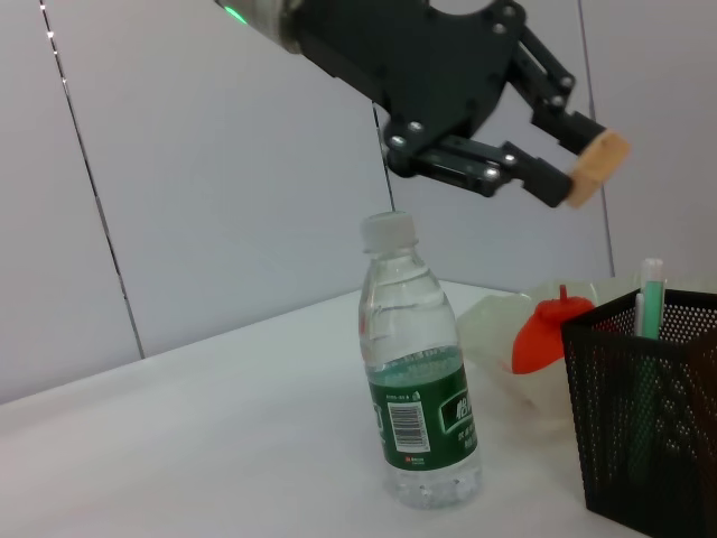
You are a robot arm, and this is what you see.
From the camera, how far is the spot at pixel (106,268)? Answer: It's about 85.7 centimetres away.
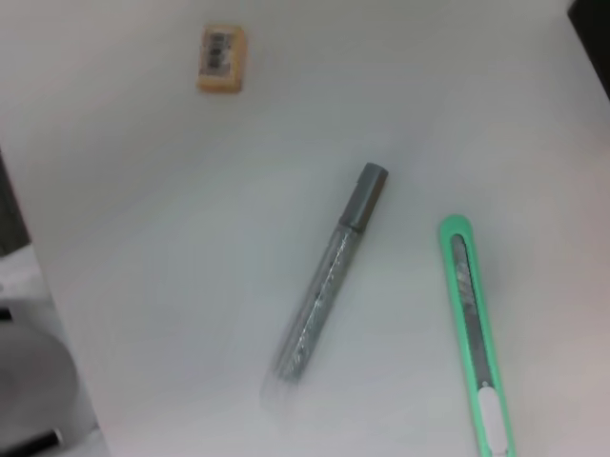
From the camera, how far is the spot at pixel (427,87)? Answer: It's about 29.3 centimetres away.
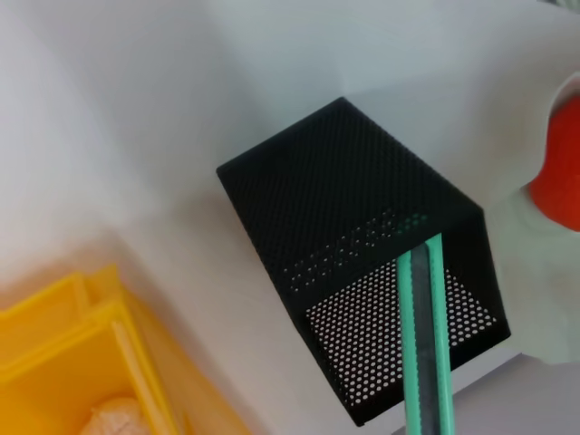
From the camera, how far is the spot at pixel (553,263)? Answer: It's about 36.7 centimetres away.
